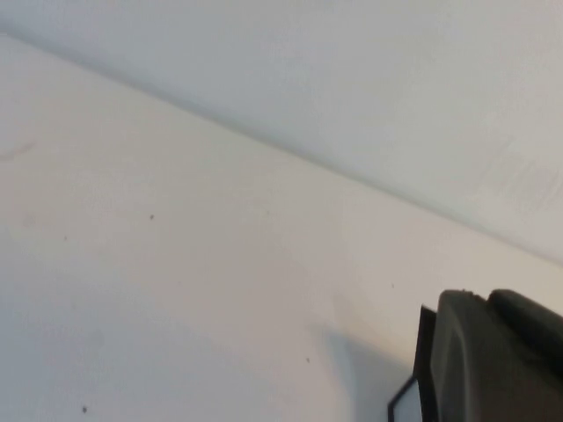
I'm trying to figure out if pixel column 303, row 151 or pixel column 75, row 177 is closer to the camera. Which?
pixel column 75, row 177
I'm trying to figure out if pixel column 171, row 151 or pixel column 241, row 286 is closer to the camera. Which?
pixel column 241, row 286
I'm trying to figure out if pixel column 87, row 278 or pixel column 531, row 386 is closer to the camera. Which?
pixel column 531, row 386
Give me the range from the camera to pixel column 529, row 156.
73.2 centimeters
